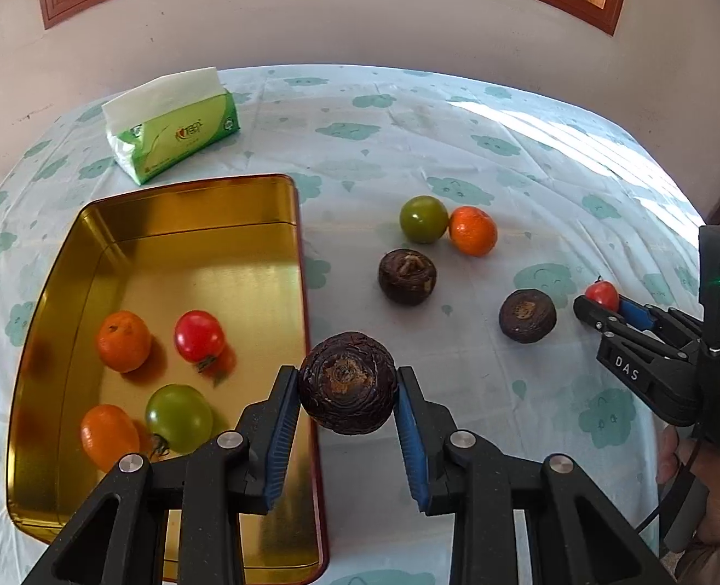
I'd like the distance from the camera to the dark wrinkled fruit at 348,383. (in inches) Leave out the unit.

4.3

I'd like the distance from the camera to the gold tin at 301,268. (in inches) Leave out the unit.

6.7

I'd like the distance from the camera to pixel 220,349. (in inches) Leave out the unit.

7.0

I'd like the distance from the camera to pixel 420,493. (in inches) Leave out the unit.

2.7

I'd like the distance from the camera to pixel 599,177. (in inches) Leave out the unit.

14.9

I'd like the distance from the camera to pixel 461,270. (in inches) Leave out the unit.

9.7

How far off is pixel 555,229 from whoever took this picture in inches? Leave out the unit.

11.4

